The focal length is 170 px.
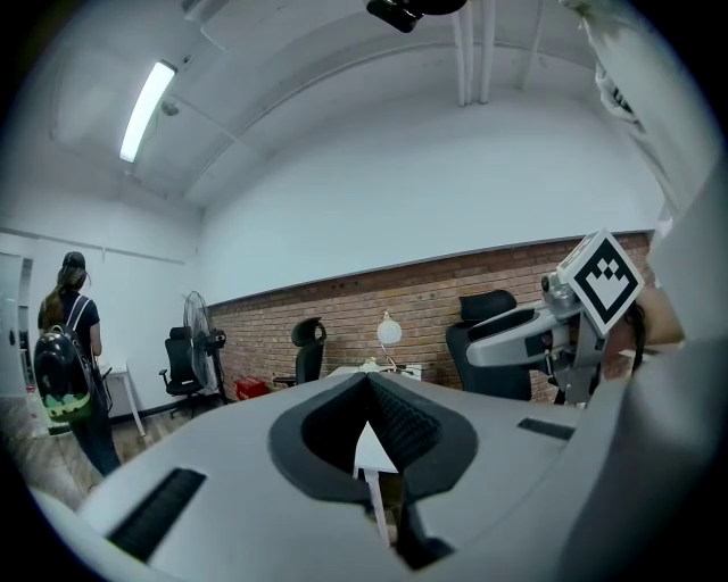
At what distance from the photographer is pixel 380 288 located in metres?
1.239

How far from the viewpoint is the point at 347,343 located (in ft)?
4.246

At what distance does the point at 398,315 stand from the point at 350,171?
117.4cm

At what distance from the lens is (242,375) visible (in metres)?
1.705

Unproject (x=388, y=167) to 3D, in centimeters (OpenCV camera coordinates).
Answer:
(14.7, -90.4, 109.2)

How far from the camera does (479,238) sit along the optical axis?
912 mm

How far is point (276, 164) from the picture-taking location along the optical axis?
148.1 cm

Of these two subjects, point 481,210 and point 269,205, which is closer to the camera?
point 481,210

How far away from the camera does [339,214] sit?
1202mm

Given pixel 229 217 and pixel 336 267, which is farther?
pixel 229 217

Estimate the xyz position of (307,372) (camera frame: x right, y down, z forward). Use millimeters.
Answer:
(-350, 472, 908)

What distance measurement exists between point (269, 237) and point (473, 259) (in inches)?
67.40

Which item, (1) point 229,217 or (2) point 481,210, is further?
(1) point 229,217

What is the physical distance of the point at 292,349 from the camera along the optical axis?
1460 mm

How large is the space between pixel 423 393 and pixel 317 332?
51.20 inches

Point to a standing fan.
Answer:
(196, 324)

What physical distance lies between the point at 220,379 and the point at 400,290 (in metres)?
1.648

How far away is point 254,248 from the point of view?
4.930 ft
